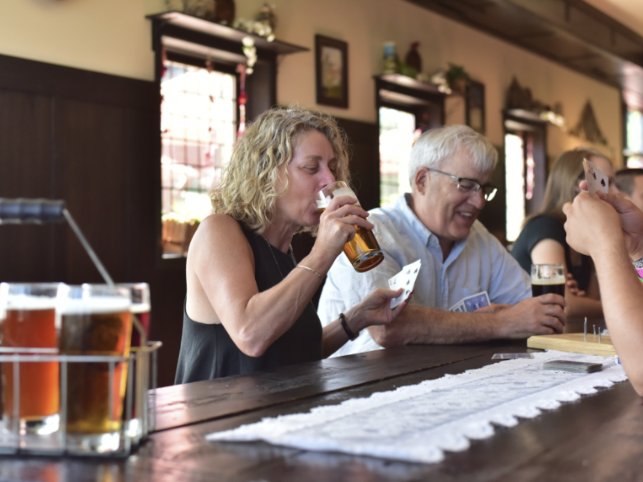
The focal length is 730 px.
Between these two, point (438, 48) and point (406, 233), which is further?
point (438, 48)

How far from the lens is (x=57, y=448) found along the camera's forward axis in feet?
2.73

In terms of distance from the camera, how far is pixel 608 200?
154 cm

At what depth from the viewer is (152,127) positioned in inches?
162

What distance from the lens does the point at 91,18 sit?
12.4 feet

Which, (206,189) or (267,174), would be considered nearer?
(267,174)

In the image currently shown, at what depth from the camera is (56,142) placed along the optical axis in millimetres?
3624

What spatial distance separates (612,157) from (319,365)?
985 centimetres

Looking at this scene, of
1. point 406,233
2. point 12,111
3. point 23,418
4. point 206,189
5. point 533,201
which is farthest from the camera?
point 533,201

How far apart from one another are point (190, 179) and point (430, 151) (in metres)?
2.36

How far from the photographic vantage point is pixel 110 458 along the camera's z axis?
832 millimetres

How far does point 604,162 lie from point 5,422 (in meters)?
3.02

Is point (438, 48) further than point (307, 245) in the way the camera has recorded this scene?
Yes

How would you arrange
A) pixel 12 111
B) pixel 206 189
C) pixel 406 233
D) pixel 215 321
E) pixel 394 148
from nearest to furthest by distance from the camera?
1. pixel 215 321
2. pixel 406 233
3. pixel 12 111
4. pixel 206 189
5. pixel 394 148

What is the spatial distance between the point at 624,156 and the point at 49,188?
928 centimetres

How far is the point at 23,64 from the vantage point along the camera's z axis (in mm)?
3473

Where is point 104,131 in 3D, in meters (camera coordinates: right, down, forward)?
(-1.15, -0.58, 3.86)

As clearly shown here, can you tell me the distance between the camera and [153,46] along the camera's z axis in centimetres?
411

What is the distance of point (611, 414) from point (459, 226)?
4.75ft

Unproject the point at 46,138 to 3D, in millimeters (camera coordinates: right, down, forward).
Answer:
(-1351, -505, 3580)

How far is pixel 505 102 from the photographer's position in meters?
7.67

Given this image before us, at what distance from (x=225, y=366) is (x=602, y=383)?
2.79 feet

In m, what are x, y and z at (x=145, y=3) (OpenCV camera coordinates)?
(-0.98, -1.32, 4.07)
